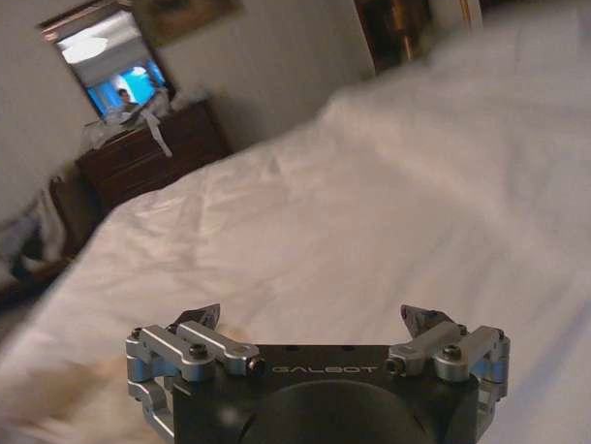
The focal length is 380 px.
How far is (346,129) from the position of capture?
55.07 inches

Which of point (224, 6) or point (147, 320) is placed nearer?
point (147, 320)

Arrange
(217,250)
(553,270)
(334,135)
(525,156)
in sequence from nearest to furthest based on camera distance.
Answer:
(553,270) < (525,156) < (217,250) < (334,135)

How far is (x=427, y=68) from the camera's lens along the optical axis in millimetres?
1490

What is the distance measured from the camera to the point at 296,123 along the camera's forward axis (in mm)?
3745

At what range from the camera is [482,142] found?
26.64 inches

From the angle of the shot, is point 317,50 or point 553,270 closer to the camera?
point 553,270

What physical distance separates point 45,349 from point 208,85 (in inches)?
123.30

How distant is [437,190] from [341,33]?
3.360 m

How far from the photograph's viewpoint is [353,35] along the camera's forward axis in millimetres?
3596

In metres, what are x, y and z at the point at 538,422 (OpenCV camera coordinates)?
(0.193, 0.159, 0.299)

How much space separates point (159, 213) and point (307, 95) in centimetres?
265.5

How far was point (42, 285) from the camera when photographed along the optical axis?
3472 millimetres

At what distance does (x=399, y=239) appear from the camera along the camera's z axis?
60.8 centimetres

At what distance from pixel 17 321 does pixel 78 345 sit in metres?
2.857

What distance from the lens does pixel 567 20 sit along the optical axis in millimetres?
1164

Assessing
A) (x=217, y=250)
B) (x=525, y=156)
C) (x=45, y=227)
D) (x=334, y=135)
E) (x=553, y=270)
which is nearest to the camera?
(x=553, y=270)

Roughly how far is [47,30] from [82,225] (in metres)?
1.622

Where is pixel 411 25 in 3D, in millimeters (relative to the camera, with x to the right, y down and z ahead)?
(712, -1209, 2330)

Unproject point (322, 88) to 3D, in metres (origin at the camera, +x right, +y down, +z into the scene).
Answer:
(0.260, -1.300, 3.703)

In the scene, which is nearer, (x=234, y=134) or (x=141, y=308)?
(x=141, y=308)

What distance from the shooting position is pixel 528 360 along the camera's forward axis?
1.134 feet

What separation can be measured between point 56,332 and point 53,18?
10.792 ft
